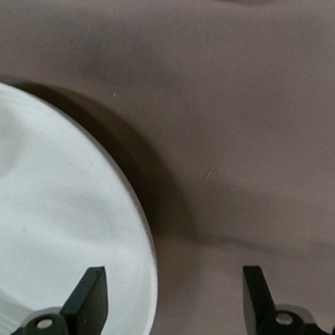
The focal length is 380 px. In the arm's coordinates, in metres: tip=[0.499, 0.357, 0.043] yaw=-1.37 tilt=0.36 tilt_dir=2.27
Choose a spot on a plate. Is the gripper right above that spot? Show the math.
Plate: pixel (30, 243)
Going straight down, the gripper lands at: (203, 234)
Offset right in the picture ≈ -0.111 m
Offset up in the picture ≈ -0.021 m
Picture right, in the arm's axes = (cos(yaw), sin(yaw)) = (cos(-1.37), sin(-1.37)) = (0.199, -0.980)
Picture up, in the arm's axes = (-sin(yaw), cos(yaw)) = (0.980, 0.199)
Move = offset right × picture right + offset up × picture up = -0.111 × (0.199, -0.980) + (-0.021) × (0.980, 0.199) = (-0.043, 0.105) m
Goal = tip + move = (0.499, 0.357) + (-0.043, 0.105) = (0.456, 0.462) m
Distance to move = √((-0.043)² + 0.105²) = 0.113 m
Lined up (within 0.02 m)? 0.113 ≥ 0.02, so no
